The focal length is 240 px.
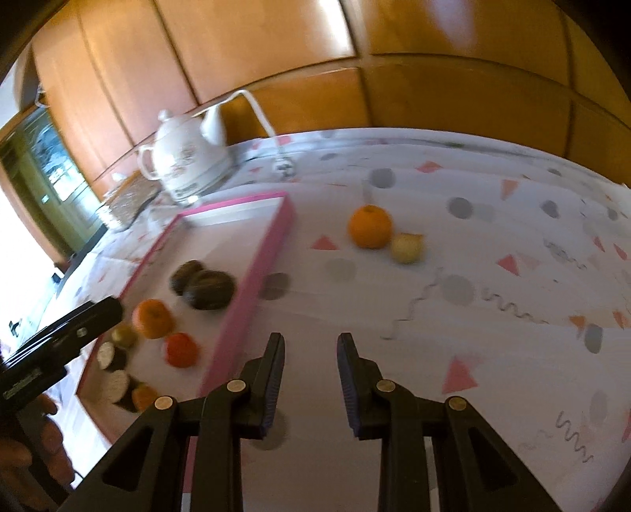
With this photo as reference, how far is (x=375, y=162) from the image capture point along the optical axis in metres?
0.311

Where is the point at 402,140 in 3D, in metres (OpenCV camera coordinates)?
(0.152, -0.220, 0.334)

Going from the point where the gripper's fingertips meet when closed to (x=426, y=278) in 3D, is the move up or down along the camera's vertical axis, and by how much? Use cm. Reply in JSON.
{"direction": "up", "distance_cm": 3.3}

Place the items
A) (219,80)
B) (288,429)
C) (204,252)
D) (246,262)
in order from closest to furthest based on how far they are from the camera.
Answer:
(288,429) < (246,262) < (204,252) < (219,80)

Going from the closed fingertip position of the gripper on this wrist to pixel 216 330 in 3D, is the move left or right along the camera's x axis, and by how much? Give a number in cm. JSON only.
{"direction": "left", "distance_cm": 8.1}

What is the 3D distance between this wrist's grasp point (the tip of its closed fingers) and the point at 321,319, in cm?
5.0

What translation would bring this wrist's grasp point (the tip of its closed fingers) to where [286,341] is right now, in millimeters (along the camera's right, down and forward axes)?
(-18, 13, 44)

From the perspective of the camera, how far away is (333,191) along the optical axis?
0.896 feet

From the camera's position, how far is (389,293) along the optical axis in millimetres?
181

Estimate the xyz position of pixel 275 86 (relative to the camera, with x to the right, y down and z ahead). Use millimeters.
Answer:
(-65, -352, 349)

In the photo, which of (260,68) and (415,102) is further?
(260,68)

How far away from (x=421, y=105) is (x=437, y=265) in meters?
0.297

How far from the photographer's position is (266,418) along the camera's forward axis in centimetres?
6.6

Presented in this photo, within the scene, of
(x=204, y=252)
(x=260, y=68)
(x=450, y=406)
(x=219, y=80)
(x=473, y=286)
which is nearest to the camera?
(x=450, y=406)

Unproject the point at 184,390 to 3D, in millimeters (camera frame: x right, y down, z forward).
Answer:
(-101, 93, 160)

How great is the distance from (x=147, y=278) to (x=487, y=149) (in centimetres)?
53.9

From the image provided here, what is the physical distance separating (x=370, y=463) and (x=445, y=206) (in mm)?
247

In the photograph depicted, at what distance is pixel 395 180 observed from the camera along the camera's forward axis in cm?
25.7

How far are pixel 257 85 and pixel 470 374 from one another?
1.744ft

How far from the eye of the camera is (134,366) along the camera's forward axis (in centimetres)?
18.7

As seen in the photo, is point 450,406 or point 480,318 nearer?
point 450,406

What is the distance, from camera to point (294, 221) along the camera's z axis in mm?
263

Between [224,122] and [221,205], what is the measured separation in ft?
0.986

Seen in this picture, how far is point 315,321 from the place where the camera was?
179 mm

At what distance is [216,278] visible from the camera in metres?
0.200

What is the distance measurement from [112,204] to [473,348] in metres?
0.714

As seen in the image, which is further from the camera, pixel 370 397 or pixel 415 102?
pixel 415 102
